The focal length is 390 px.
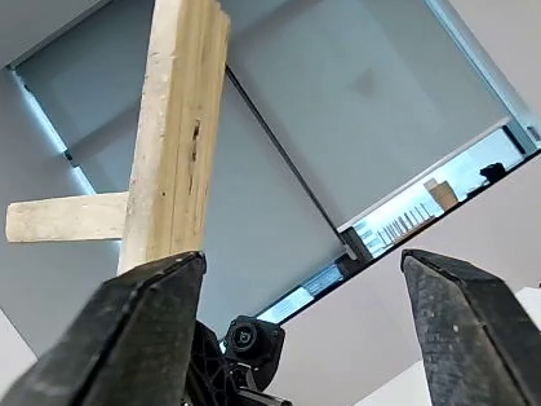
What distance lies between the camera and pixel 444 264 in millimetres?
79

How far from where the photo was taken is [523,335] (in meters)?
0.06

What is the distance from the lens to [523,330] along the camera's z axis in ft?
0.18

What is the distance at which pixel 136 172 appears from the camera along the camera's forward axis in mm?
193

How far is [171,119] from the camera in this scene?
195 millimetres

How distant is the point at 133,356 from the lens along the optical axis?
6.4cm
